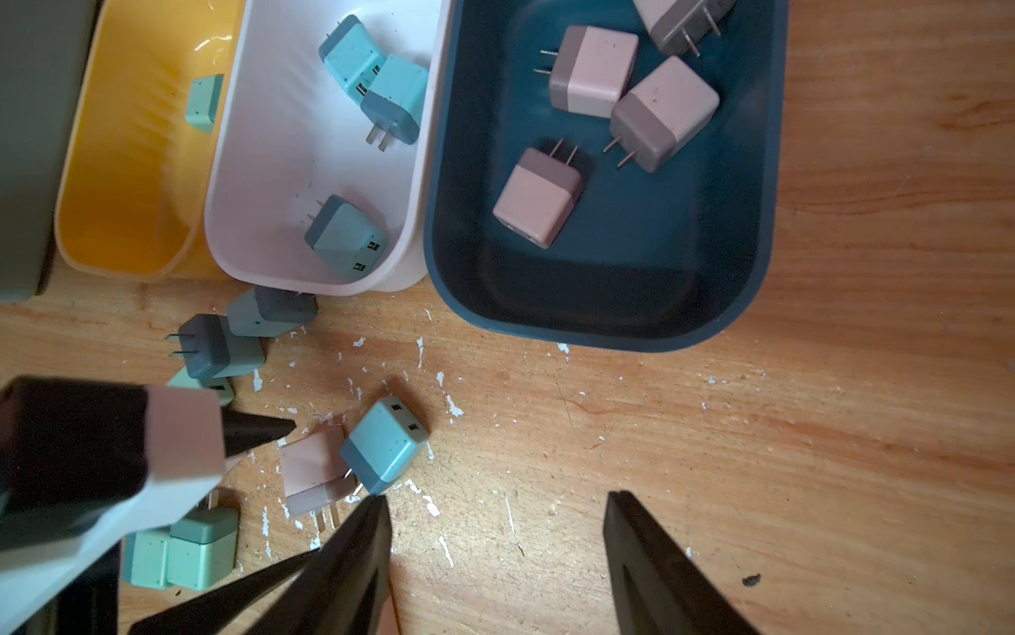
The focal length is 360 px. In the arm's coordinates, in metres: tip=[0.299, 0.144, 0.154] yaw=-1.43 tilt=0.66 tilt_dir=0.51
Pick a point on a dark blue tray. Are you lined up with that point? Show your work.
Dark blue tray: at (650, 272)
Where the gripper would land, going straight down: (557, 427)
Error right in the image ≈ 0.059 m
Error up in the image ≈ 0.092 m
Image right, in the arm's axes = (cos(yaw), sin(yaw)) = (cos(-1.43), sin(-1.43)) = (0.140, -0.990)
Image up, in the arm's axes = (-sin(yaw), cos(yaw)) = (0.990, 0.140)
Move = error right × image right + error up × image up = 0.059 × (0.140, -0.990) + 0.092 × (0.990, 0.140) = (0.099, -0.046) m
Goal = tip + move = (0.299, 0.144) + (0.099, -0.046) = (0.398, 0.098) m
Length of the move = √(0.099² + (-0.046)²) = 0.109 m
Lined up (within 0.02 m)? 0.109 ≥ 0.02, so no
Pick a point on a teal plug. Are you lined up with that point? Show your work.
Teal plug: at (350, 54)
Where the gripper would land, going straight down: (557, 427)
Error right in the image ≈ -0.149 m
Error up in the image ≈ 0.254 m
Image right, in the arm's axes = (cos(yaw), sin(yaw)) = (cos(-1.43), sin(-1.43)) = (0.140, -0.990)
Image up, in the arm's axes = (-sin(yaw), cos(yaw)) = (0.990, 0.140)
Move = error right × image right + error up × image up = -0.149 × (0.140, -0.990) + 0.254 × (0.990, 0.140) = (0.231, 0.183) m
Goal = tip + move = (0.299, 0.144) + (0.231, 0.183) = (0.530, 0.327) m
Length of the move = √(0.231² + 0.183²) = 0.295 m
Lined up (within 0.02 m)? 0.295 ≥ 0.02, so no
